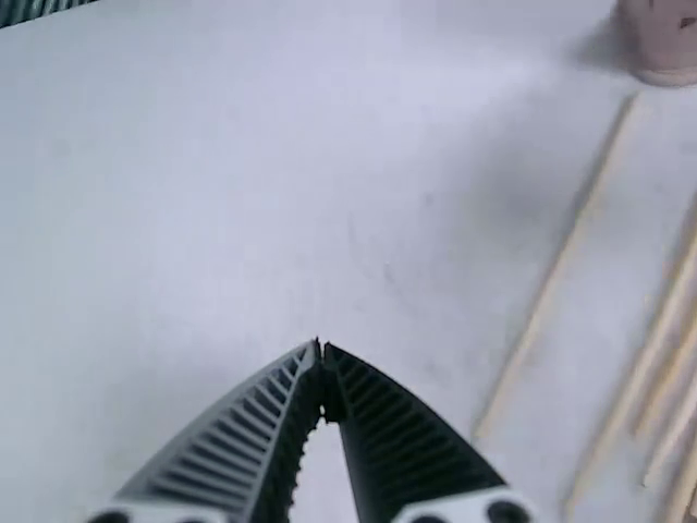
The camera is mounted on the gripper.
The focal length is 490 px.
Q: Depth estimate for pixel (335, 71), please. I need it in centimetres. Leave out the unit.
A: 32
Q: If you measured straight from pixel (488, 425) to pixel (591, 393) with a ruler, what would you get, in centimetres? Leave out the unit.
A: 4
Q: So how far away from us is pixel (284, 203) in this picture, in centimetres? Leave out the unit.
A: 29
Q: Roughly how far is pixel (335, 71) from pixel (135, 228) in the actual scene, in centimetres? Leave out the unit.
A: 16
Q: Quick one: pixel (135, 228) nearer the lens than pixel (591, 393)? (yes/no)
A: no
